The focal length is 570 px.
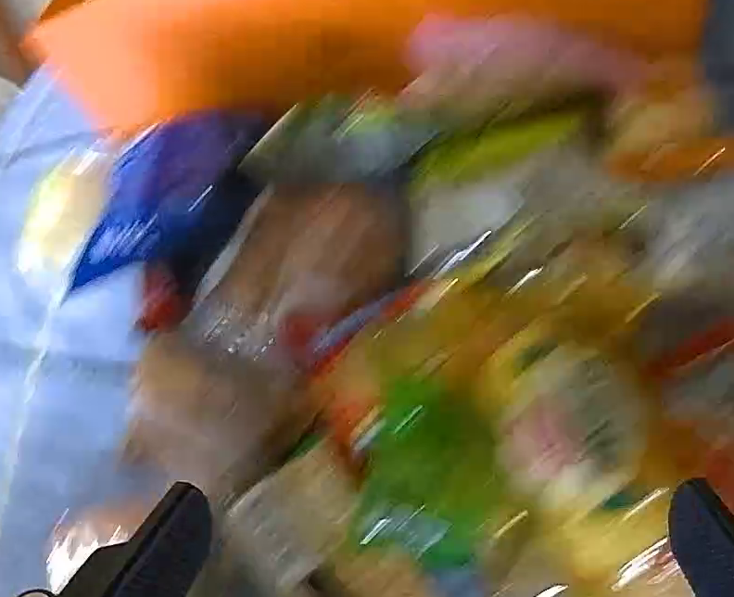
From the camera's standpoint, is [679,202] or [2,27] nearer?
[679,202]

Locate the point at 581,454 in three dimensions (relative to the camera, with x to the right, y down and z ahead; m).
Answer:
(0.055, 0.041, 0.137)

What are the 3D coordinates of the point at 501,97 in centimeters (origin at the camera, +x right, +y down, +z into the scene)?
(4.6, -7.1, 18.9)

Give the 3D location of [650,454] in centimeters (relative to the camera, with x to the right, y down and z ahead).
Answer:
(7.5, 4.2, 13.4)

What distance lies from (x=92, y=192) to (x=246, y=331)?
11.9cm

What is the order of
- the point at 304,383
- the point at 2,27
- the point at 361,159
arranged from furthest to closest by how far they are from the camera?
the point at 2,27 > the point at 361,159 > the point at 304,383

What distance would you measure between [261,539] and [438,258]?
0.117 metres

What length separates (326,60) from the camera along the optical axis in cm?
25.6

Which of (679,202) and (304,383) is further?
(304,383)

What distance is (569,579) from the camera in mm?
144

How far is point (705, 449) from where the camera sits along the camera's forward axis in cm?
14.1

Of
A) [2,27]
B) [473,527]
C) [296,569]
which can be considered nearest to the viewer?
[473,527]

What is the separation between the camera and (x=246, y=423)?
203 millimetres

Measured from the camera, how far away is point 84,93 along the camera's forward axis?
0.923ft

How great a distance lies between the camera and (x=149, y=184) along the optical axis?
0.249m

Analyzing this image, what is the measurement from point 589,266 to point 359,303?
0.265 feet

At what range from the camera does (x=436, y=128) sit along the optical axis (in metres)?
0.217

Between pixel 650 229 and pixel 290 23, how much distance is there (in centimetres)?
17.8

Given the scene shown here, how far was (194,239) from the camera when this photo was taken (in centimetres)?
24.5

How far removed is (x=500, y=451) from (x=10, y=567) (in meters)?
0.264

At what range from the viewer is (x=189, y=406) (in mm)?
210

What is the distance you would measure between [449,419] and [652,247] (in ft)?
0.275

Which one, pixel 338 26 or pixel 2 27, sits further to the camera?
pixel 2 27
